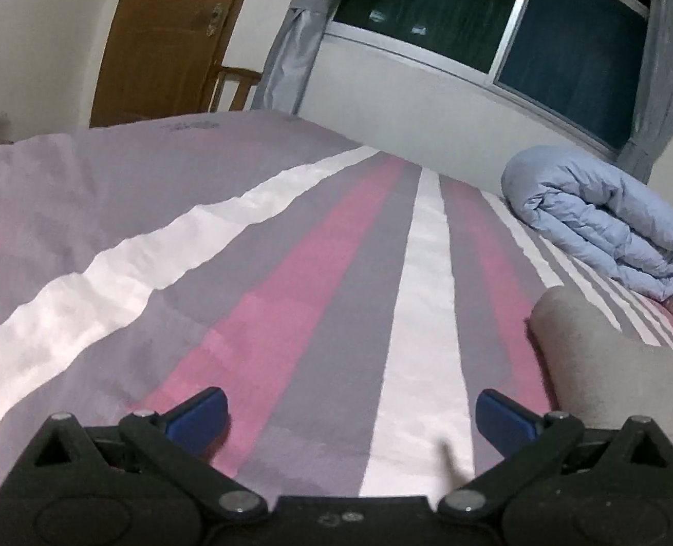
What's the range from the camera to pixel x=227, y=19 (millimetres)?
That's 1520 mm.

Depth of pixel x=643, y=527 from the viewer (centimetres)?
Looks like 3.6 cm.

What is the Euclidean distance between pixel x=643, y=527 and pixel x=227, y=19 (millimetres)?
2052 mm or so.

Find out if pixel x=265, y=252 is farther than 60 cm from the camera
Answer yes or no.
no

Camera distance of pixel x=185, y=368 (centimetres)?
Close to 17.9 cm.

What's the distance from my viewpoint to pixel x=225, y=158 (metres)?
Its depth is about 0.552 m.

